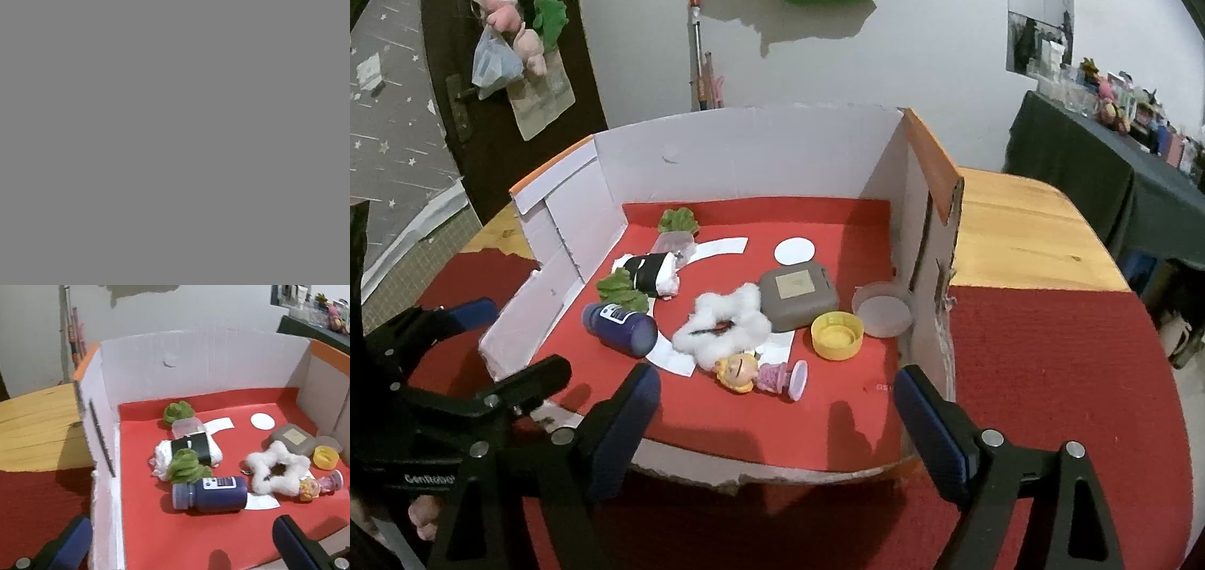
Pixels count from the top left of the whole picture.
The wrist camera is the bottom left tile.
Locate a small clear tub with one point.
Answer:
(188, 427)

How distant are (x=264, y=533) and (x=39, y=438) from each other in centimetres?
30.3

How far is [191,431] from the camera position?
0.232m

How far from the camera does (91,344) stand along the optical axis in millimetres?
1137

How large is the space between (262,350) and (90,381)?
0.216 metres

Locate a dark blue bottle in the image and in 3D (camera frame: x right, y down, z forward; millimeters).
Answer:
(210, 493), at (27, 50, 157)

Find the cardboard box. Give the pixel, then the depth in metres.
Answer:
(199,367), 0.260 metres

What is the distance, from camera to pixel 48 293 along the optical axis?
902 mm

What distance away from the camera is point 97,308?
1.018 metres

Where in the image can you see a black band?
(201,446)

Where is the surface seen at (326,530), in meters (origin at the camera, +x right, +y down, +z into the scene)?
(0.135, 0.086, 0.142)

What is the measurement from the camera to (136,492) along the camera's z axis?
188mm

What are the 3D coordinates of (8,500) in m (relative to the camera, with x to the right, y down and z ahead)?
(-0.187, 0.073, 0.181)

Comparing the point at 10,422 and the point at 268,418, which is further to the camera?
the point at 10,422

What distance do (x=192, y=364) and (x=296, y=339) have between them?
14.9 cm

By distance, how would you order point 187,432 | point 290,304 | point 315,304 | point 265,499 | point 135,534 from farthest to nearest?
1. point 290,304
2. point 315,304
3. point 187,432
4. point 265,499
5. point 135,534

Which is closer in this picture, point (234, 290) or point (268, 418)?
point (268, 418)

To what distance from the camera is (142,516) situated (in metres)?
0.167

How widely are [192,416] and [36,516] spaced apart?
204 mm

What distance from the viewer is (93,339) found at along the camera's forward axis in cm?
111.9

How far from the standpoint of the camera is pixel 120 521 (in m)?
0.163
